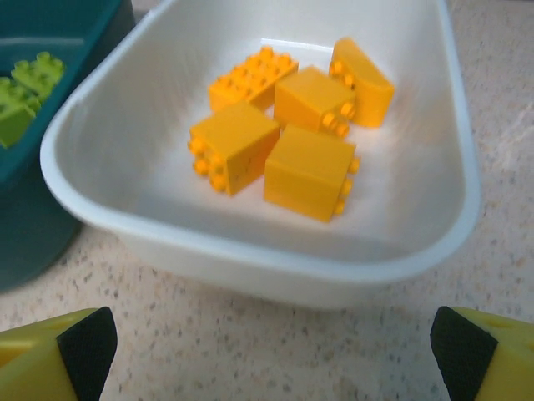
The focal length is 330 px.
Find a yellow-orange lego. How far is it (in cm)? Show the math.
Pixel: (309, 171)
Opposite edges: (268, 157), (351, 187)
Size in pixels = √((351 - 268)² + (187 - 157)²) = 88 px
True size ≈ 4.4 cm
Distance from the camera = focal length × true size / size in pixels = 330 × 4.4 / 88 = 16.5 cm
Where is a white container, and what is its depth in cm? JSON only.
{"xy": [250, 259], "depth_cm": 9.6}
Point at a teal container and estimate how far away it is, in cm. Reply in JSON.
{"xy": [32, 225], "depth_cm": 13.0}
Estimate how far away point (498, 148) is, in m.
0.221
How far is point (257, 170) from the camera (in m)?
0.186
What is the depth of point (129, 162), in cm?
17.7
